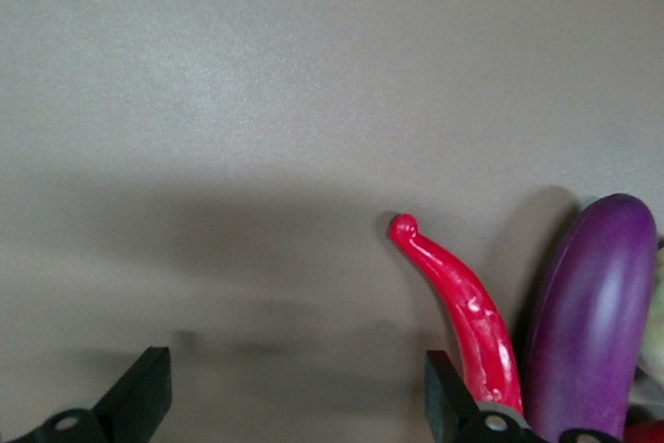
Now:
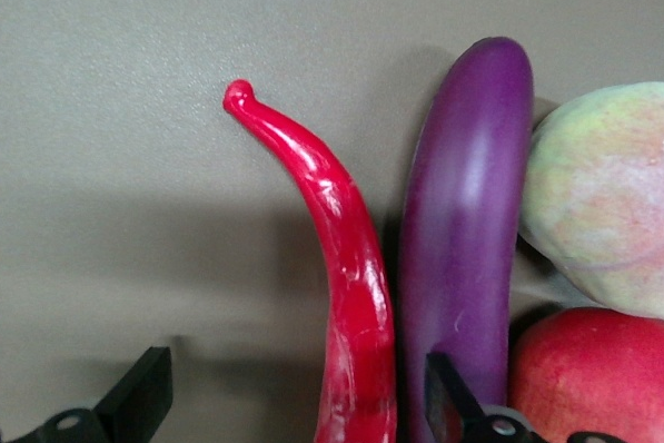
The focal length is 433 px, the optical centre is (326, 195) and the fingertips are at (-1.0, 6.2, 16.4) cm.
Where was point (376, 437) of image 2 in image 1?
out of view
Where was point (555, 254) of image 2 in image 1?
out of view
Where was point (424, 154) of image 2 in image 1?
[557, 288]
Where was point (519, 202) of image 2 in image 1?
[640, 338]
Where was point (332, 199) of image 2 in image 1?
[483, 327]
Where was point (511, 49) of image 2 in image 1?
[639, 209]
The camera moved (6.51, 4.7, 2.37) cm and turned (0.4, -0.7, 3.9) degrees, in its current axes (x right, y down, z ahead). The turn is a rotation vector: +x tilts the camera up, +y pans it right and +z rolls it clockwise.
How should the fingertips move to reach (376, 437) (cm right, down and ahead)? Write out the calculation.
Same point in image 1: out of view, so can't triangulate
Estimated depth ≈ 14.8 cm
Right of the camera = (x - centre x) × depth / focal length = (376 - 326) × 14.8 / 433 = 1.7 cm
Down from the camera = (y - centre y) × depth / focal length = (437 - 195) × 14.8 / 433 = 8.3 cm
Offset = (right, down, depth) - fingertips = (1.7, 8.3, 14.8) - (-1.0, 6.2, 16.4) = (2.7, 2.1, -1.6) cm
Between the fingers? no
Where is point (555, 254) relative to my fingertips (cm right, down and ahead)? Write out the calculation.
Same point in image 1: out of view, so can't triangulate
Estimated depth ≈ 15.2 cm
Right of the camera = (x - centre x) × depth / focal length = (555 - 326) × 15.2 / 433 = 8.0 cm
Down from the camera = (y - centre y) × depth / focal length = (254 - 195) × 15.2 / 433 = 2.1 cm
Offset = (right, down, depth) - fingertips = (8.0, 2.1, 15.2) - (-1.0, 6.2, 16.4) = (9.0, -4.1, -1.2) cm
Between the fingers? no
